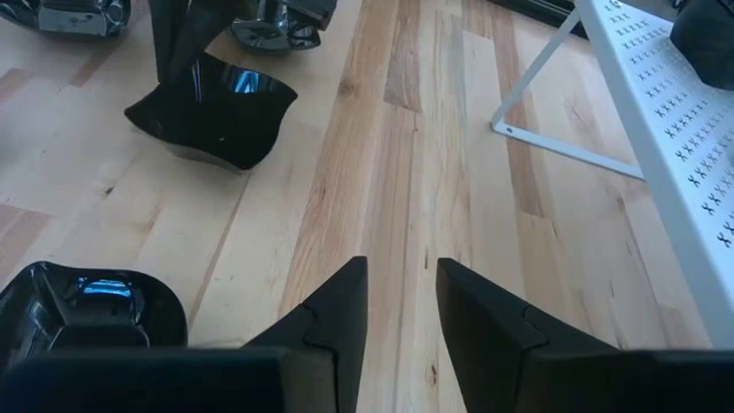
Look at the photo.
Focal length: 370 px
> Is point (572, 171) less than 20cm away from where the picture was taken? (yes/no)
No.
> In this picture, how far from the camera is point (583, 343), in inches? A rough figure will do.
2in.
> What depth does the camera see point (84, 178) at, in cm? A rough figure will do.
23cm.
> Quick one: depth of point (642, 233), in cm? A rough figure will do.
36cm.
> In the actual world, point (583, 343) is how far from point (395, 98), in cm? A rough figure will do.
33cm.
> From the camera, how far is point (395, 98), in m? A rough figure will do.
0.36m.
